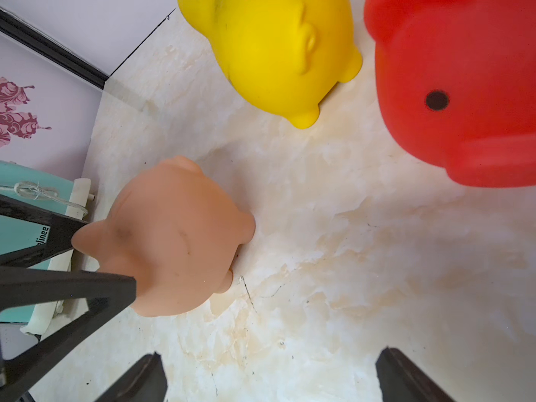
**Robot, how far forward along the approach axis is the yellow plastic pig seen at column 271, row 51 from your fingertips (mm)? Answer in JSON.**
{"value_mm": 129}

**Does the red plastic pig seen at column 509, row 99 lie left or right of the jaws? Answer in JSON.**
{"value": "right"}

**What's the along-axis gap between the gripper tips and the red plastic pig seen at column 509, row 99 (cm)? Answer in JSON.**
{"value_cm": 2.8}

